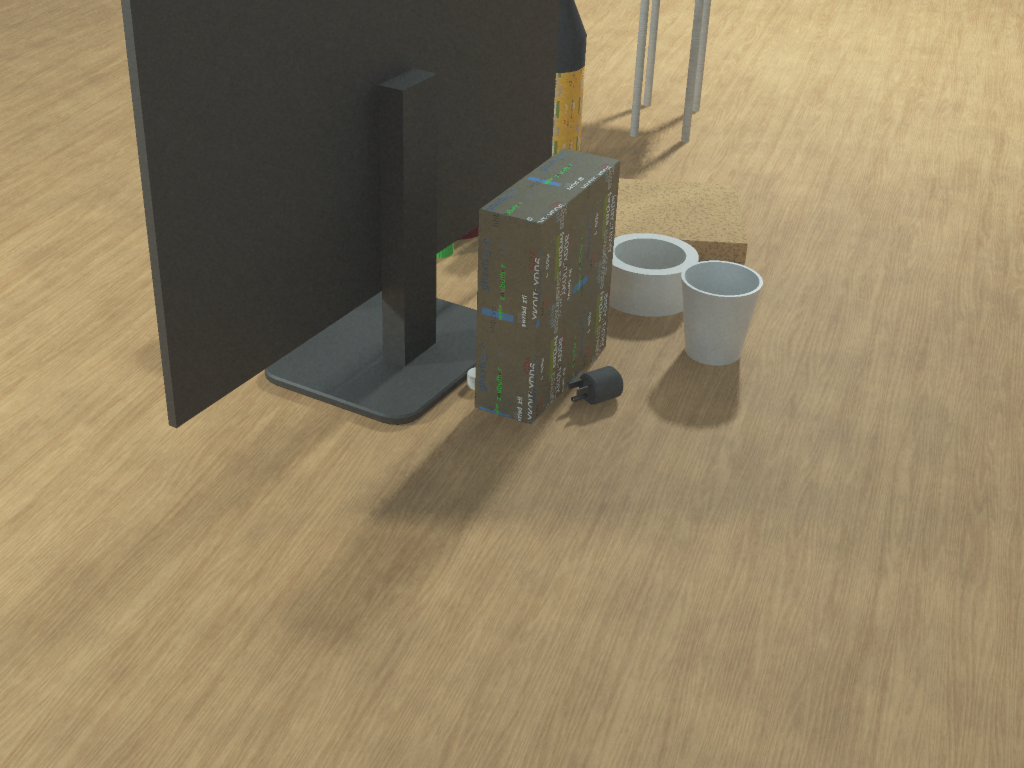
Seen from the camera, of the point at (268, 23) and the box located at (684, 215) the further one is the box located at (684, 215).
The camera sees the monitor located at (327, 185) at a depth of 1.1 m.
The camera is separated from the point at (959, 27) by 2.4 m.
